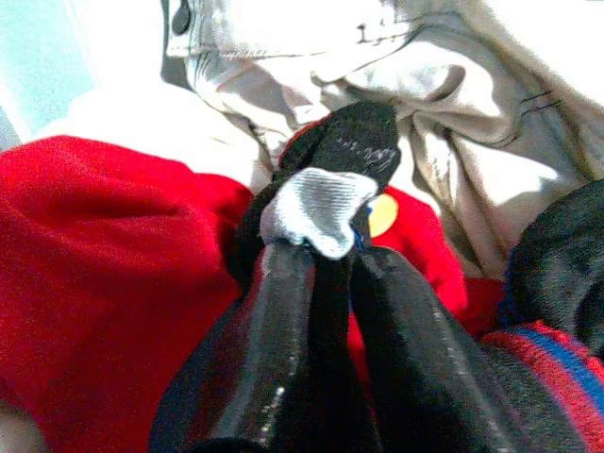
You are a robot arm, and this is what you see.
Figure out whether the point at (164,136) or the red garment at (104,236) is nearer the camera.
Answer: The red garment at (104,236)
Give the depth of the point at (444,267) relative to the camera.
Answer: Around 5.9 in
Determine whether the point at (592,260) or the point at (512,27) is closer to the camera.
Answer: The point at (592,260)
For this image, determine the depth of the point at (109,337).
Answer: Around 4.0 in
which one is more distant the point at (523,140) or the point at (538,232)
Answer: The point at (523,140)
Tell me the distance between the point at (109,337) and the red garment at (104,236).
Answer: Around 1.2 in
